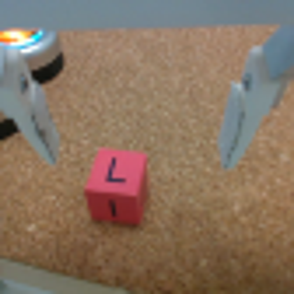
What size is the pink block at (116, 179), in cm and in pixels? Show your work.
Physical size ≈ 4.4 cm
Edges: (112, 218), (120, 152)
Apparent size = √((120 − 112)² + (218 − 152)²) = 66 px
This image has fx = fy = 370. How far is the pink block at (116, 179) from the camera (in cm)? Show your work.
Distance from the camera = focal length × physical size ÷ apparent size = 370 × 4.4 ÷ 66 = 24.7 cm
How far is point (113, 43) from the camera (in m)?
0.39
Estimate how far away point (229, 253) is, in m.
0.23
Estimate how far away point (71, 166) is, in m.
0.29
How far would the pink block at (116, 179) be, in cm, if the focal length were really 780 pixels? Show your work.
Distance from the camera = focal length × physical size ÷ apparent size = 780 × 4.4 ÷ 66 = 52.0 cm
